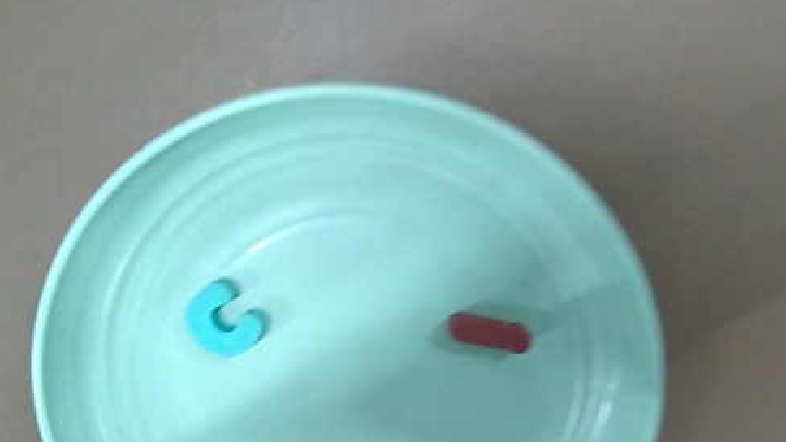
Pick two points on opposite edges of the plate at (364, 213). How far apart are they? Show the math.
Actual span: about 19.1 cm
Edge pixels: (34, 358), (660, 334)
Apparent span = sqrt((660 - 34)^2 + (358 - 334)^2) = 626 px
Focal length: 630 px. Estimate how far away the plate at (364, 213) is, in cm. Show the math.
Distance from the camera = focal length * actual span / apparent span = 630 * 19.1 / 626 = 19.2 cm
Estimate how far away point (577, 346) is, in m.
0.21
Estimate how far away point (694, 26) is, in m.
0.20
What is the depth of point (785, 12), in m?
0.19
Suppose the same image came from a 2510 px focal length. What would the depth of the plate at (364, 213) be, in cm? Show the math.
Distance from the camera = focal length * actual span / apparent span = 2510 * 19.1 / 626 = 76.6 cm
